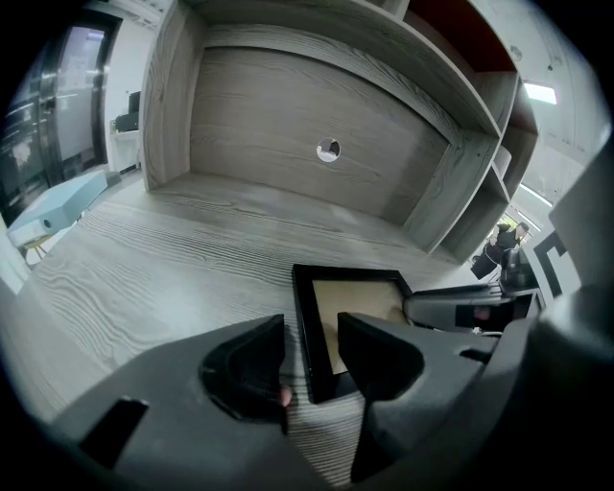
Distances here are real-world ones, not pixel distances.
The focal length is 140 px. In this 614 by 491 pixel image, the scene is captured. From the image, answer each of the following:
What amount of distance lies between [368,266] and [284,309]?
0.138 meters

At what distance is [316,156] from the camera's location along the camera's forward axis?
0.930 ft

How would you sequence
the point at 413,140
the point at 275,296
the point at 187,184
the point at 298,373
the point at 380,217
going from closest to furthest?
the point at 298,373
the point at 275,296
the point at 187,184
the point at 413,140
the point at 380,217

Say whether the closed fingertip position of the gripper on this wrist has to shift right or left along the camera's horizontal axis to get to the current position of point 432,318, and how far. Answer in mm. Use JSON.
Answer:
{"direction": "right", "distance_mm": 100}

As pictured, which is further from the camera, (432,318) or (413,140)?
(413,140)

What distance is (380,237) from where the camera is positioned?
0.288 metres

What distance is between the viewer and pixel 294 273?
0.438ft

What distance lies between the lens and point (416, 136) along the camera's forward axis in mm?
247

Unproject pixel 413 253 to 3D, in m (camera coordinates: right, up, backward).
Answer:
(0.240, -0.022, -0.286)

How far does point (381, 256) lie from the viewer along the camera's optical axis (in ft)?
0.755

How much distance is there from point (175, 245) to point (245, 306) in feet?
0.339

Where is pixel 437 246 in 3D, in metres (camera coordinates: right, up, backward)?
(0.439, -0.010, -0.393)

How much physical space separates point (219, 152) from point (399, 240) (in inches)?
17.98

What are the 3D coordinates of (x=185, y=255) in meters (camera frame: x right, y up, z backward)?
(-0.122, -0.012, -0.119)

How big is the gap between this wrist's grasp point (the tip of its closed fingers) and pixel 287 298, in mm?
31

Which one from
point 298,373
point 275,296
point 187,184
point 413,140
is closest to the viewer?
point 298,373

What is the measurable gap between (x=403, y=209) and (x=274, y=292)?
0.424 meters

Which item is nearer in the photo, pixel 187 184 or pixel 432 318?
pixel 432 318

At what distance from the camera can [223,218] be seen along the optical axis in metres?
0.180

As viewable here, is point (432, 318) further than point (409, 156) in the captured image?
No

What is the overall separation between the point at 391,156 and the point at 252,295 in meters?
0.390

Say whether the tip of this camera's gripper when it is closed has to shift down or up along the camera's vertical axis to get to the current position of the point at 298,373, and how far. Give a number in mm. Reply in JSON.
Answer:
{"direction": "down", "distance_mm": 35}

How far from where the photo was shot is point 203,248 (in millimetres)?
133

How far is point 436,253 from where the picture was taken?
1.113 ft

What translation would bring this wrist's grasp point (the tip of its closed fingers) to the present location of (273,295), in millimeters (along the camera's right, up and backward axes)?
(-38, 7, -13)

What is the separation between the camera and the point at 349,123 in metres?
0.240

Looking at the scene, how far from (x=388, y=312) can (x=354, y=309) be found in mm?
40
